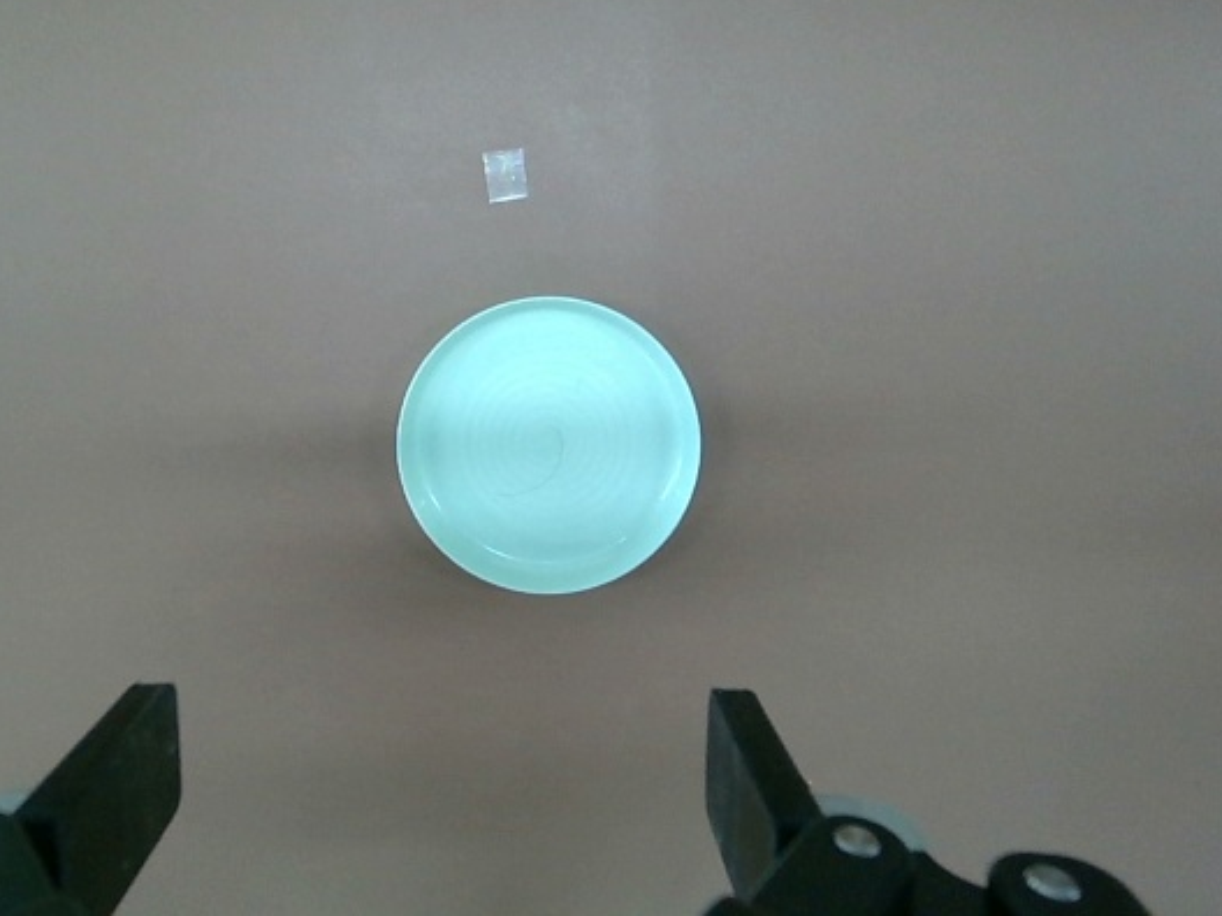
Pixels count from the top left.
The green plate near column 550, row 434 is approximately 185 millimetres in width.
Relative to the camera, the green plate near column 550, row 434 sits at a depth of 560 millimetres.
